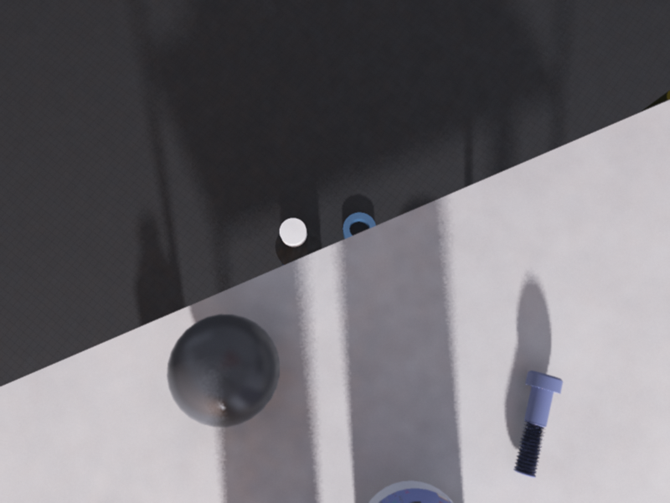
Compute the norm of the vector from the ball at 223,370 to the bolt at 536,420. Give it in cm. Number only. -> 16.8
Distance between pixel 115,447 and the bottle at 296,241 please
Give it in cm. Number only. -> 33.0
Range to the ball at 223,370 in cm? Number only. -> 24.0
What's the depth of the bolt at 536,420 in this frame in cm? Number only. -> 27.7
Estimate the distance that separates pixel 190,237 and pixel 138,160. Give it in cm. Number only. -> 15.6
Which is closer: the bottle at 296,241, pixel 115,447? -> pixel 115,447
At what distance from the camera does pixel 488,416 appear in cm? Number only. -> 29.2
